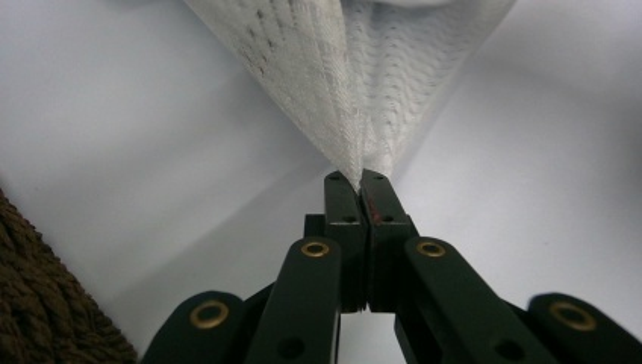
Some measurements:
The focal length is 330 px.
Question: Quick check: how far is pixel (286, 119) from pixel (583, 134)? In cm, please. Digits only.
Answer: 18.0

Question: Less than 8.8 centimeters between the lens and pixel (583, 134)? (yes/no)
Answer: No.

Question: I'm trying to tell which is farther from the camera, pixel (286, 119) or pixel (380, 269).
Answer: pixel (286, 119)

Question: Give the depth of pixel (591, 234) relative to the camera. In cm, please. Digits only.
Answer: 17.4

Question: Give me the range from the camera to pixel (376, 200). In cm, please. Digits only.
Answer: 8.4

